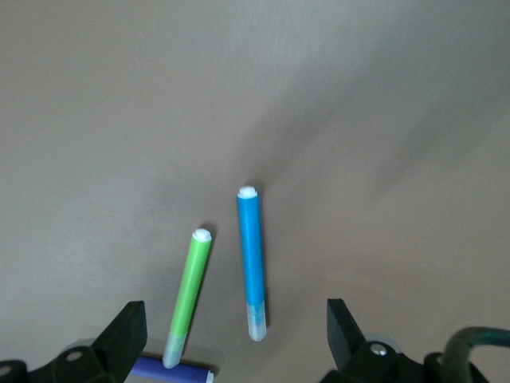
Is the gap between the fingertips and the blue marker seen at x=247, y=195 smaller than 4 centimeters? No
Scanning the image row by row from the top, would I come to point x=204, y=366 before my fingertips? No
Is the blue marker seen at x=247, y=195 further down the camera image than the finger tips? No
